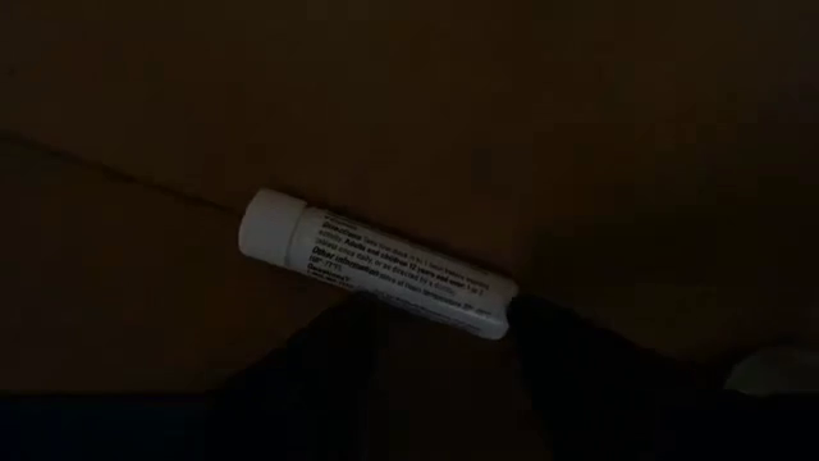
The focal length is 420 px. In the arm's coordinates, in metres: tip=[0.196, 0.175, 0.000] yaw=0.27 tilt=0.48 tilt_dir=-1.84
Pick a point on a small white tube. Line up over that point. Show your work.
Small white tube: at (373, 268)
Spot straight below the gripper: (451, 306)
Offset right in the picture: about -0.020 m
Offset up in the picture: about 0.013 m
Picture right, in the arm's axes = (cos(yaw), sin(yaw)) = (cos(0.27), sin(0.27)) = (0.964, 0.267)
Picture up, in the arm's axes = (-sin(yaw), cos(yaw)) = (-0.267, 0.964)
Move = offset right * picture right + offset up * picture up = -0.020 * (0.964, 0.267) + 0.013 * (-0.267, 0.964) = (-0.023, 0.007) m
Target = tip + move = (0.196, 0.175) + (-0.023, 0.007) = (0.173, 0.182) m
Distance to move = sqrt((-0.023)^2 + 0.007^2) = 0.024 m
Lined up to begin with (within 0.02 m)? 0.024 >= 0.02, so no
